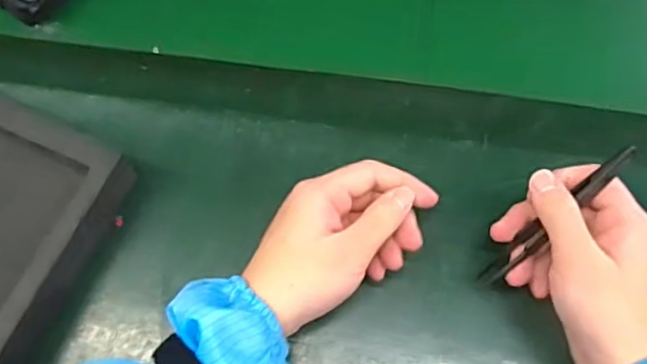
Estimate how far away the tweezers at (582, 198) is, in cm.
34.5
